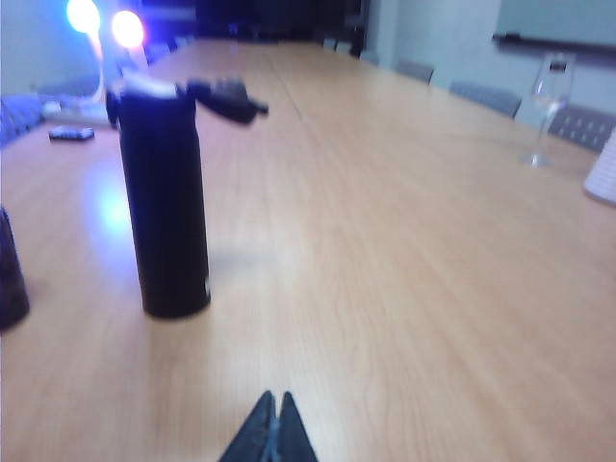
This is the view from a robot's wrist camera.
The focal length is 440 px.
please estimate depth for the spot at pixel (519, 19)
(in inches) No need to be exact. Digits only.

122

Which lies at a shorter distance from the camera: the spot at pixel (220, 16) or the spot at pixel (373, 330)?

spot at pixel (373, 330)

From where the camera stands, is the spot at pixel (26, 434) or the spot at pixel (207, 281) closer?

spot at pixel (26, 434)

Could you figure out which of the spot at pixel (10, 434) and the spot at pixel (169, 260) is farther away?

spot at pixel (169, 260)

The spot at pixel (207, 281) is how far from the spot at pixel (519, 19)? (in inches) No need to be exact. Digits only.

136

